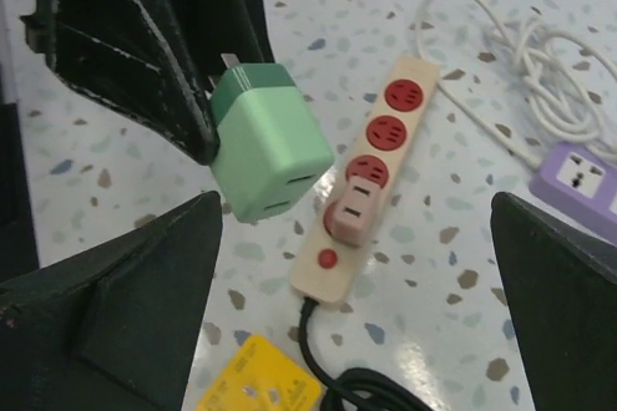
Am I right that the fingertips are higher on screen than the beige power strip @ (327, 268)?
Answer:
yes
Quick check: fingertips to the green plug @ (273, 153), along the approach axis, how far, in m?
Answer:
0.016
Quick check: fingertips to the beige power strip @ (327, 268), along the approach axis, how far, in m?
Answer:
0.088
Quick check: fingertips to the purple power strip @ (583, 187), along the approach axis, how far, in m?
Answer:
0.157
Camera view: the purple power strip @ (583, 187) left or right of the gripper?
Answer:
right
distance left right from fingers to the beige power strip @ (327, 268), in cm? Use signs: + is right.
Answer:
-2.4
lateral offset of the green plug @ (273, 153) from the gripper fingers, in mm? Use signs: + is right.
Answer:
-26
